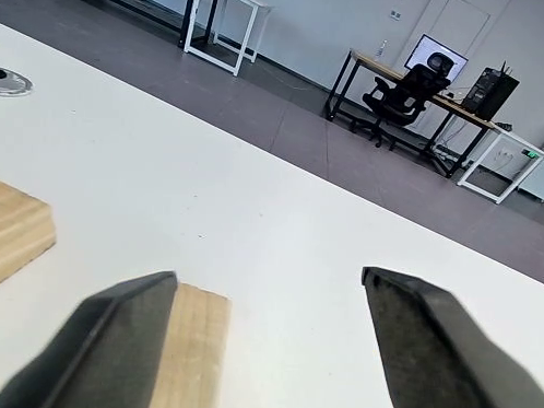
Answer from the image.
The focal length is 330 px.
the surface at (68, 188)/the surface at (74, 138) farther from lens: the surface at (74, 138)
depth to the surface at (182, 146): 34.1 cm
camera range to the surface at (278, 182): 35.8 cm
camera distance difference the surface at (169, 137) vs the surface at (82, 217): 12.7 cm
the surface at (194, 306) depth (from camera): 16.7 cm
real distance the surface at (194, 306) to the surface at (68, 188): 13.6 cm
Distance (the surface at (278, 182), the surface at (169, 137)): 11.8 cm
